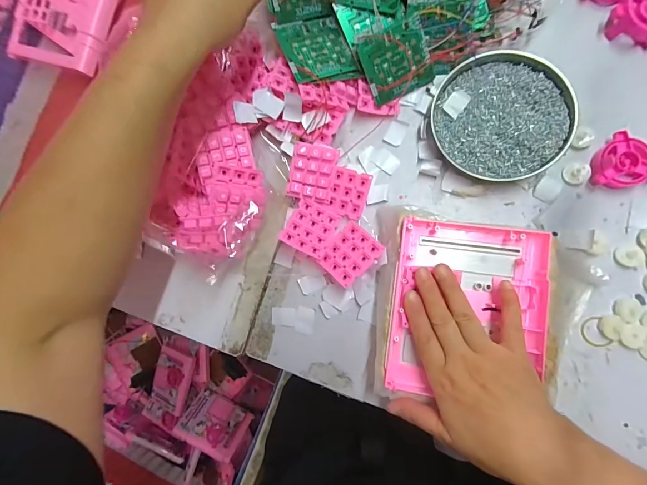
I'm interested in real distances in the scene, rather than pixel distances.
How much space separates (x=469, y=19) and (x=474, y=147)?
13.1 cm

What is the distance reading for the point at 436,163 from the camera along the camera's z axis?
360mm

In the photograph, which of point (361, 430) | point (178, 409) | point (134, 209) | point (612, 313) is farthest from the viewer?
point (178, 409)

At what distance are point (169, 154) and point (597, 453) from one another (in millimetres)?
424

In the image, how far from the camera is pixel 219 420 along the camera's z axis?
863 millimetres

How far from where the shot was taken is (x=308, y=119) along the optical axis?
35.1 cm

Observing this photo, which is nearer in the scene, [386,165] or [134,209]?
[134,209]

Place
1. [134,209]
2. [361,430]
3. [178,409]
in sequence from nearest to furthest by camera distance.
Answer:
[134,209] → [361,430] → [178,409]

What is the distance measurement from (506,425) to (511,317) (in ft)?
0.278

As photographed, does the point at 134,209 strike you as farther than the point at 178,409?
No

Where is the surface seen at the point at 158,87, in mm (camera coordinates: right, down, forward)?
(-109, -103, 217)

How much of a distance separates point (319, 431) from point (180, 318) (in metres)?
0.212

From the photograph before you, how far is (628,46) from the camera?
34.6 cm

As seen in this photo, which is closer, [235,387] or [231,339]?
[231,339]

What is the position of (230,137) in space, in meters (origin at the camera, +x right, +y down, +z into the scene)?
(-0.098, -0.111, 0.344)

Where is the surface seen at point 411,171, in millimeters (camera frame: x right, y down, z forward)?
(99, -79, 367)

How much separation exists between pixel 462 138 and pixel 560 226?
13.5 cm

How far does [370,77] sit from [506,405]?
334mm

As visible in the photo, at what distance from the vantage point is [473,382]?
0.877 feet

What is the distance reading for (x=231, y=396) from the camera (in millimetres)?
933

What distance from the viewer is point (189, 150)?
1.114 feet

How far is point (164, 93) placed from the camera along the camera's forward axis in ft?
0.726

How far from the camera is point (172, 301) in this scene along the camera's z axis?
390 mm
